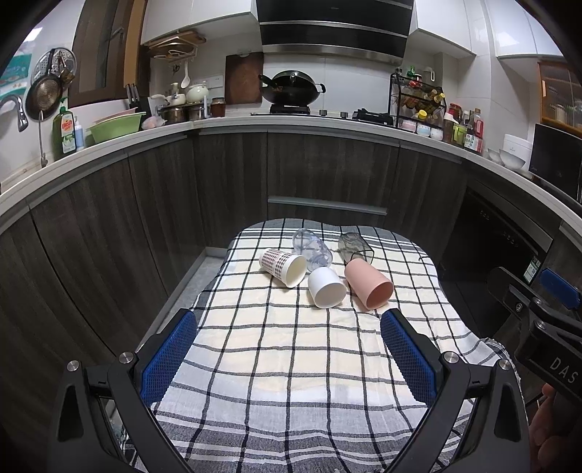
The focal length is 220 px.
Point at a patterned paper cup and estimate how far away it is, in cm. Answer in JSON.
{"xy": [283, 267], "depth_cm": 45.7}
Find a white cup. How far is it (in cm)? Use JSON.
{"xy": [326, 286], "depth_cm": 40.6}
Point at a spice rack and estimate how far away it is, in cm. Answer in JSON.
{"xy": [418, 102], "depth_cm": 97.7}
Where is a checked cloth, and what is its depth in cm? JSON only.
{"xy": [291, 364], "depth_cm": 32.6}
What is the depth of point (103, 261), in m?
0.52
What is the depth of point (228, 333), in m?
0.37
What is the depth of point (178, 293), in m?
1.01
